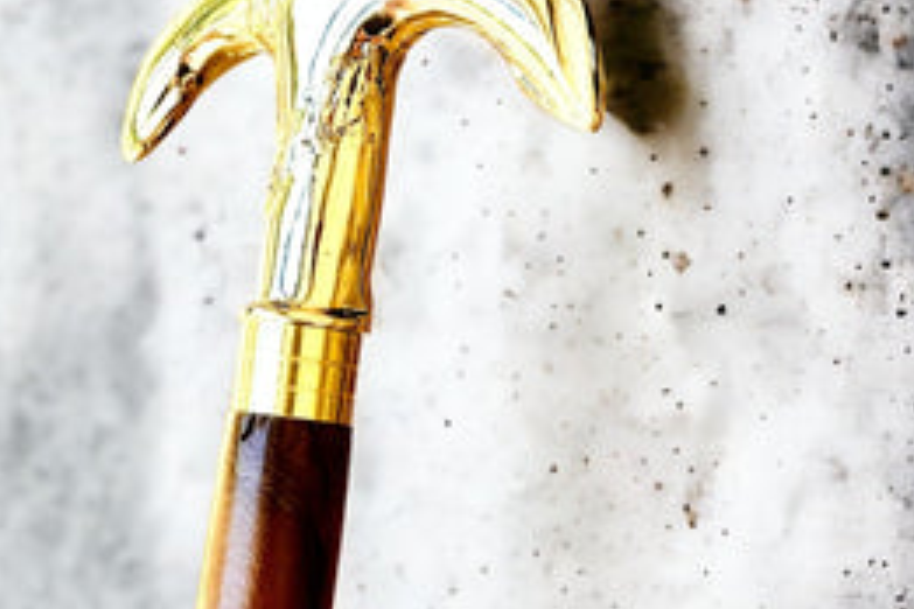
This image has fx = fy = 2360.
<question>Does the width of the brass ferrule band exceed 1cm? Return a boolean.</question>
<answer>True</answer>
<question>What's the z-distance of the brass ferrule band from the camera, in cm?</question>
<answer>48cm.</answer>
